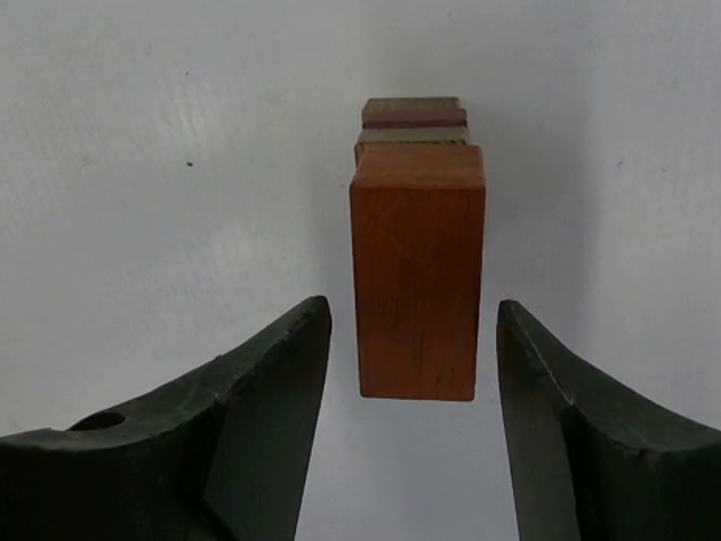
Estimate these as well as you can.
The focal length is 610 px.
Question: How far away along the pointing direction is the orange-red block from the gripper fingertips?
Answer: 0.9 centimeters.

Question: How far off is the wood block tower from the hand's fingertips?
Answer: 1.5 centimeters.

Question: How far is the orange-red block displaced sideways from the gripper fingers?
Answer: Right: 0.2 centimeters.

